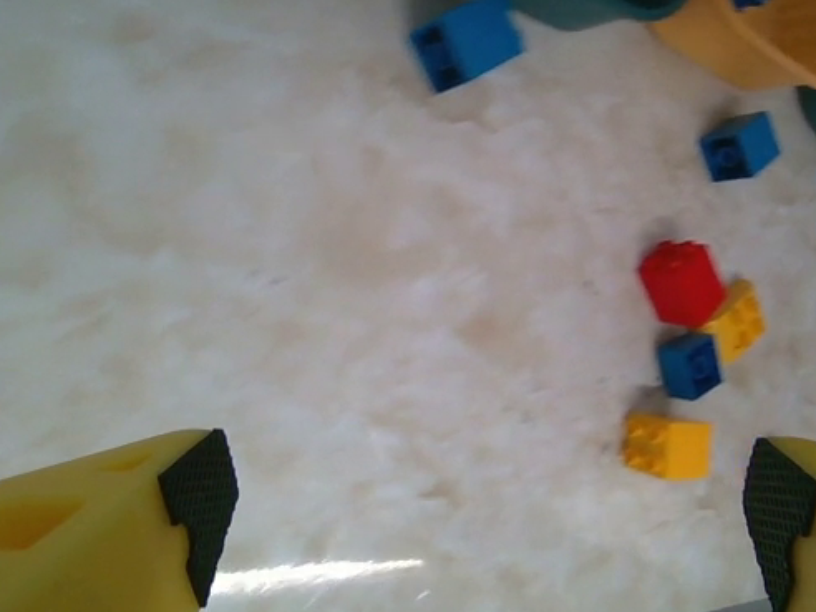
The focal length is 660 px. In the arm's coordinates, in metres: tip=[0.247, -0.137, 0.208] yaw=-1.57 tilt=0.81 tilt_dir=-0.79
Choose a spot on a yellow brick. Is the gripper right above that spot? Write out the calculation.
Yellow brick: at (665, 445)
Spot straight below the gripper: (186, 347)
Error right in the image ≈ 0.242 m
Error up in the image ≈ -0.063 m
Image right, in the arm's axes = (cos(yaw), sin(yaw)) = (cos(-1.57), sin(-1.57)) = (0.001, -1.000)
Image up, in the arm's axes = (-sin(yaw), cos(yaw)) = (1.000, 0.001)
Move = error right × image right + error up × image up = 0.242 × (0.001, -1.000) + (-0.063) × (1.000, 0.001) = (-0.063, -0.242) m
Target = tip + move = (0.247, -0.137) + (-0.063, -0.242) = (0.184, -0.379) m
Length of the move = √((-0.063)² + (-0.242)²) = 0.250 m
Lined up (within 0.02 m)? 0.250 ≥ 0.02, so no
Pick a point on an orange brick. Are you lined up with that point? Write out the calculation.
Orange brick: at (735, 319)
Spot straight below the gripper: (186, 347)
Error right in the image ≈ 0.322 m
Error up in the image ≈ 0.004 m
Image right, in the arm's axes = (cos(yaw), sin(yaw)) = (cos(-1.57), sin(-1.57)) = (0.001, -1.000)
Image up, in the arm's axes = (-sin(yaw), cos(yaw)) = (1.000, 0.001)
Move = error right × image right + error up × image up = 0.322 × (0.001, -1.000) + 0.004 × (1.000, 0.001) = (0.004, -0.322) m
Target = tip + move = (0.247, -0.137) + (0.004, -0.322) = (0.251, -0.459) m
Length of the move = √(0.004² + (-0.322)²) = 0.322 m
Lined up (within 0.02 m)? 0.322 ≥ 0.02, so no
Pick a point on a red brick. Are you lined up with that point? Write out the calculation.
Red brick: at (682, 282)
Spot straight below the gripper: (186, 347)
Error right in the image ≈ 0.254 m
Error up in the image ≈ 0.027 m
Image right, in the arm's axes = (cos(yaw), sin(yaw)) = (cos(-1.57), sin(-1.57)) = (0.001, -1.000)
Image up, in the arm's axes = (-sin(yaw), cos(yaw)) = (1.000, 0.001)
Move = error right × image right + error up × image up = 0.254 × (0.001, -1.000) + 0.027 × (1.000, 0.001) = (0.027, -0.254) m
Target = tip + move = (0.247, -0.137) + (0.027, -0.254) = (0.274, -0.391) m
Length of the move = √(0.027² + (-0.254)²) = 0.255 m
Lined up (within 0.02 m)? 0.255 ≥ 0.02, so no
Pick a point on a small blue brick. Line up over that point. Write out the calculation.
Small blue brick: at (690, 364)
Spot straight below the gripper: (186, 347)
Error right in the image ≈ 0.273 m
Error up in the image ≈ -0.021 m
Image right, in the arm's axes = (cos(yaw), sin(yaw)) = (cos(-1.57), sin(-1.57)) = (0.001, -1.000)
Image up, in the arm's axes = (-sin(yaw), cos(yaw)) = (1.000, 0.001)
Move = error right × image right + error up × image up = 0.273 × (0.001, -1.000) + (-0.021) × (1.000, 0.001) = (-0.021, -0.273) m
Target = tip + move = (0.247, -0.137) + (-0.021, -0.273) = (0.226, -0.410) m
Length of the move = √((-0.021)² + (-0.273)²) = 0.274 m
Lined up to begin with (within 0.02 m)? 0.274 ≥ 0.02, so no
